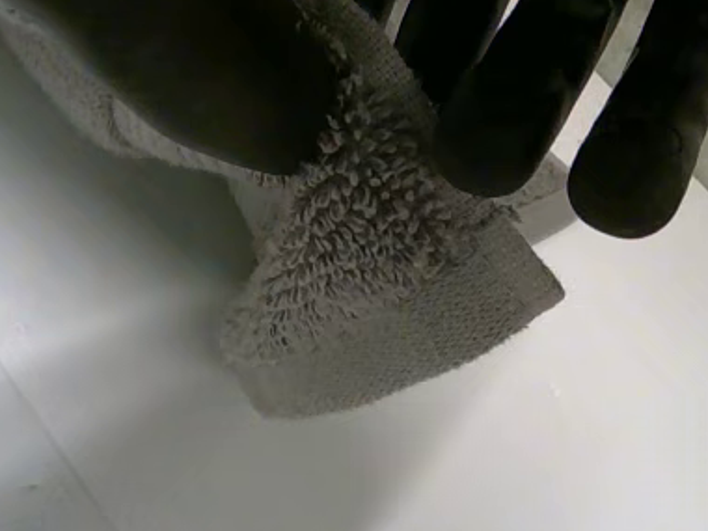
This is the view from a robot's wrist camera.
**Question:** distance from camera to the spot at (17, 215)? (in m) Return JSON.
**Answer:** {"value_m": 0.217}

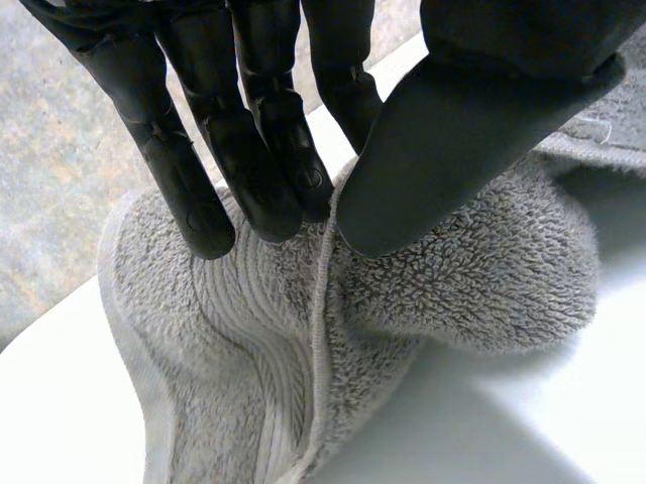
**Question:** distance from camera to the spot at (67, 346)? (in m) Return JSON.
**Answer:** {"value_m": 0.442}

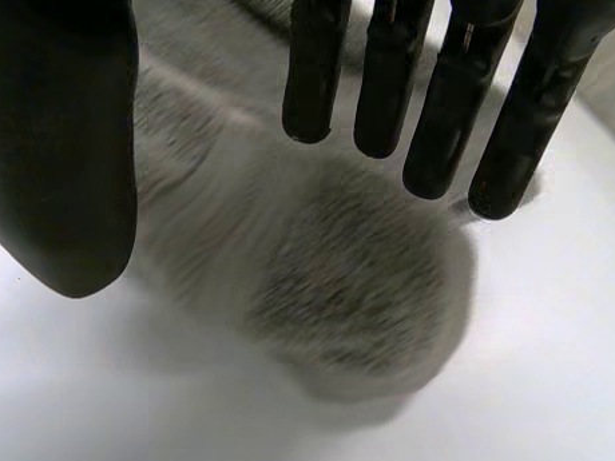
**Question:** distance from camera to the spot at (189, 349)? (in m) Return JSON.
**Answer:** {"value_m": 0.156}

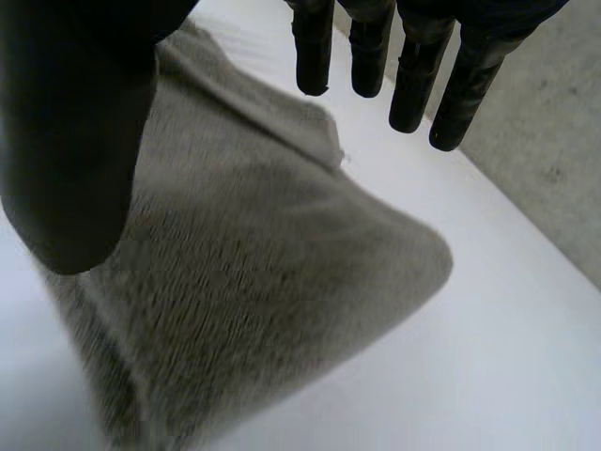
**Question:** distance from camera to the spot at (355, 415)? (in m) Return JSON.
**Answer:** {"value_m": 0.182}

